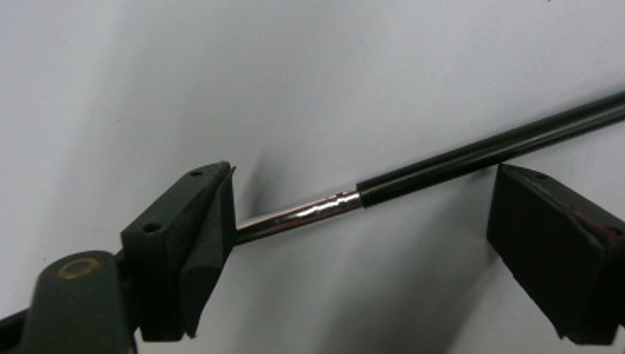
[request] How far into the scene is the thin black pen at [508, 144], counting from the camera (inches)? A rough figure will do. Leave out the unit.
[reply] 4
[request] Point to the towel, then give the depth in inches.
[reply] Not in the image.
